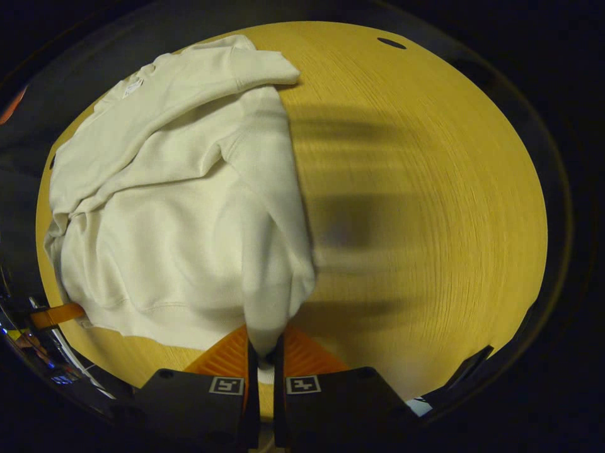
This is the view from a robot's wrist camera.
Roughly how far is pixel (105, 160) from pixel (237, 271) in the actual scene?
A. 2.5 cm B. 4.8 cm C. 18.8 cm D. 9.5 cm
Answer:
C.
Find the depth of pixel (105, 160).
A. 21.2 cm B. 6.4 cm C. 11.7 cm
Answer:
C.
What depth would a depth sensor at the camera report for pixel (217, 84)?
A. 11.8 cm B. 3.3 cm C. 22.5 cm D. 6.2 cm
Answer:
A.
Determine whether pixel (324, 310) is positioned at a distance of less than 30 cm from the camera.
A. Yes B. No
Answer:
A.
At what distance from the camera does pixel (237, 271) appear?
A. 5.6 cm B. 11.6 cm C. 2.7 cm
Answer:
B.
How far does pixel (247, 154) lie from the point of view of this shot?
A. 7.7 cm B. 18.6 cm C. 11.9 cm
Answer:
C.
Quick one: depth of pixel (190, 228)?
A. 5.5 cm B. 25.2 cm C. 11.7 cm
Answer:
C.
